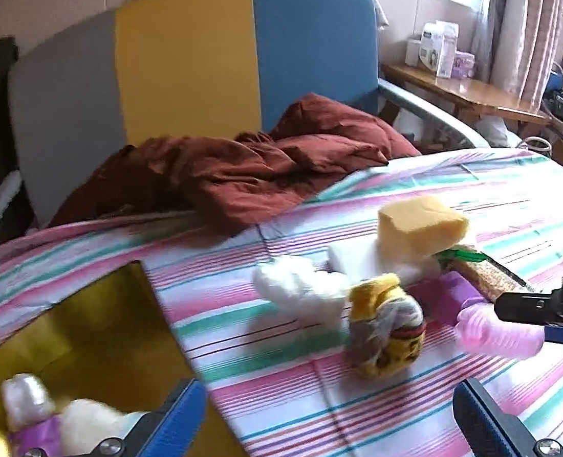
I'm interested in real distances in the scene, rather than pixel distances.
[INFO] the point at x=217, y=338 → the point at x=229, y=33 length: 80.3 centimeters
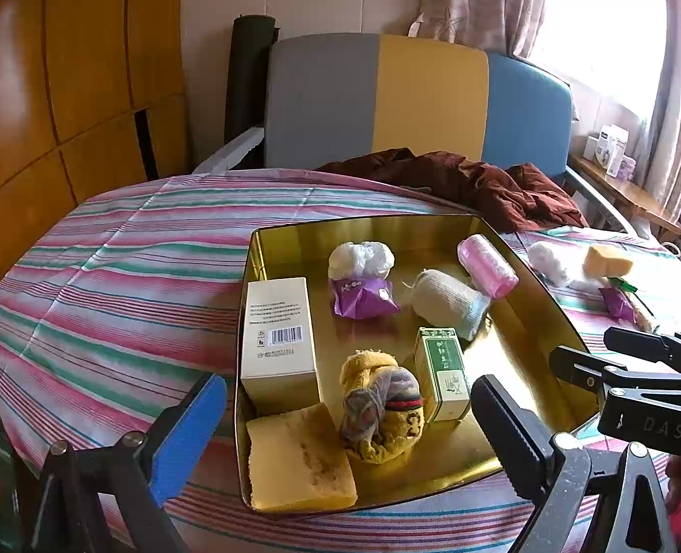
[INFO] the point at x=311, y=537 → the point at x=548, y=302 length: 28.4 centimeters
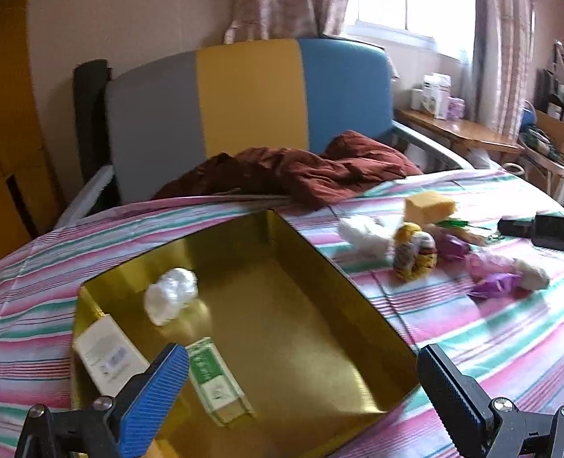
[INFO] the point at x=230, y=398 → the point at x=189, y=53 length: 107.1 centimeters
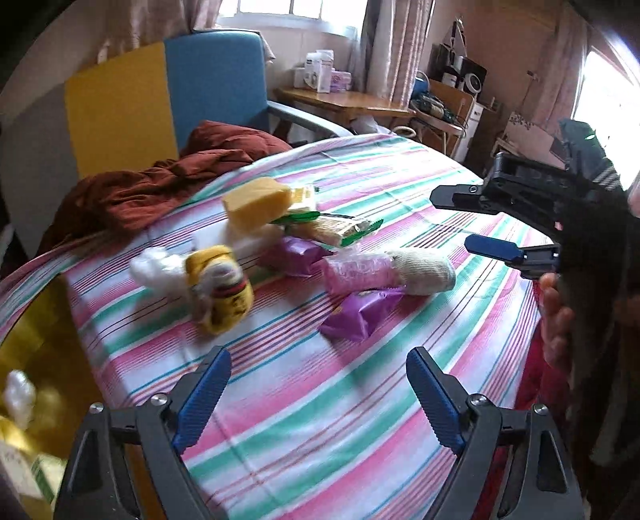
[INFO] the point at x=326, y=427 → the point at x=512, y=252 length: 21.2 centimeters
